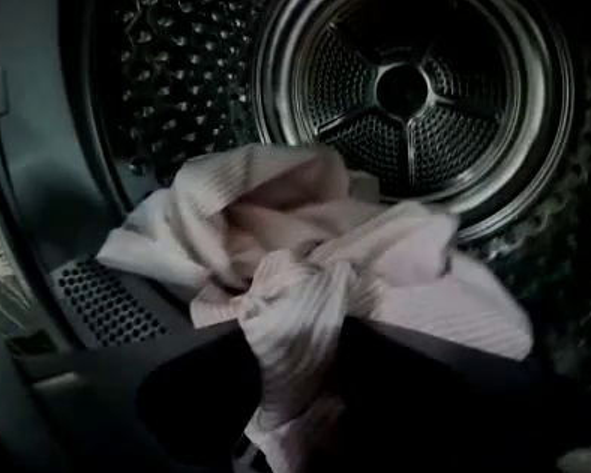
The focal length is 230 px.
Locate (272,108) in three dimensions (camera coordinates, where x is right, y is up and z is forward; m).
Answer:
(-0.048, 0.248, 0.399)

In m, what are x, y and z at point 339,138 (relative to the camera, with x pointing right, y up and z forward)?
(0.085, 0.188, 0.406)

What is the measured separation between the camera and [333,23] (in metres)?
0.28

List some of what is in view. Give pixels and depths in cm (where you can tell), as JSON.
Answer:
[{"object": "pale pink striped garment", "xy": [321, 259]}, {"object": "washing machine", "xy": [411, 93], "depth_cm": 31.2}]

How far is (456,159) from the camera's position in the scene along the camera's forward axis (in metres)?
0.33

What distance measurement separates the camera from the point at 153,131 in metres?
0.24

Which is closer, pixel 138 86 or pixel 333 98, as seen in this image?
pixel 138 86

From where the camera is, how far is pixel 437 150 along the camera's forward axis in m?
0.34

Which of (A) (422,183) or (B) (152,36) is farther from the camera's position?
(A) (422,183)

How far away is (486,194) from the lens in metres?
0.31

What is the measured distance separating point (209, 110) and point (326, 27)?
9.82 inches

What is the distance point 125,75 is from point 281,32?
277 millimetres

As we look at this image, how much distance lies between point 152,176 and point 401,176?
1.341 ft

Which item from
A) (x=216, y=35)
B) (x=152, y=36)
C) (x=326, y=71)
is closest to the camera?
(x=152, y=36)

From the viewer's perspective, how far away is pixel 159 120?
0.799 feet

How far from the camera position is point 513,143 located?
0.857 ft

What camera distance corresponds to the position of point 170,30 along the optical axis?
193 millimetres

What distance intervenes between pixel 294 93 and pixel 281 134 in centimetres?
8.4
